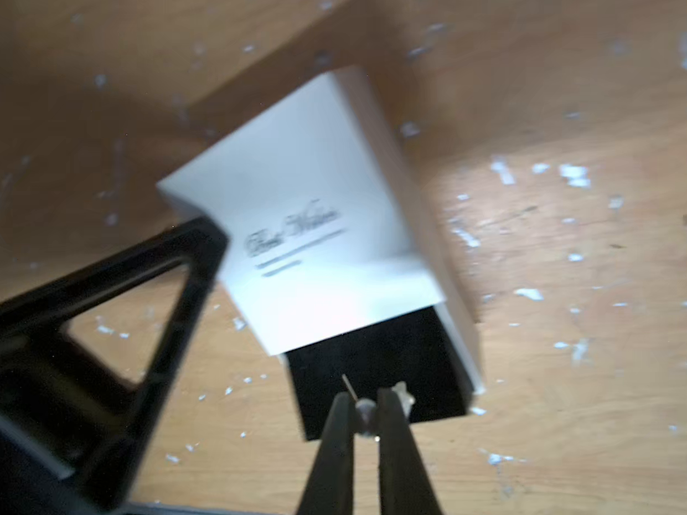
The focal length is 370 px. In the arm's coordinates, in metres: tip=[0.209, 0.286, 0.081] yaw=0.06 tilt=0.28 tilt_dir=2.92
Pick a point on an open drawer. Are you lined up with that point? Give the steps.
Open drawer: at (370, 349)
Where the gripper would land: (397, 314)
Gap right in the image: about -0.009 m
Gap up in the image: about -0.016 m
Image right, in the arm's axes = (cos(yaw), sin(yaw)) = (cos(0.06), sin(0.06)) = (0.998, 0.060)
Image up, in the arm's axes = (-sin(yaw), cos(yaw)) = (-0.060, 0.998)
Move = gap right * image right + gap up * image up = -0.009 * (0.998, 0.060) + (-0.016) * (-0.060, 0.998) = (-0.008, -0.017) m
New position = tip + move = (0.209, 0.286) + (-0.008, -0.017) = (0.201, 0.269) m
Distance to move = sqrt((-0.008)^2 + (-0.017)^2) = 0.019 m
Lined up (within 0.02 m)? 0.019 < 0.02, so yes
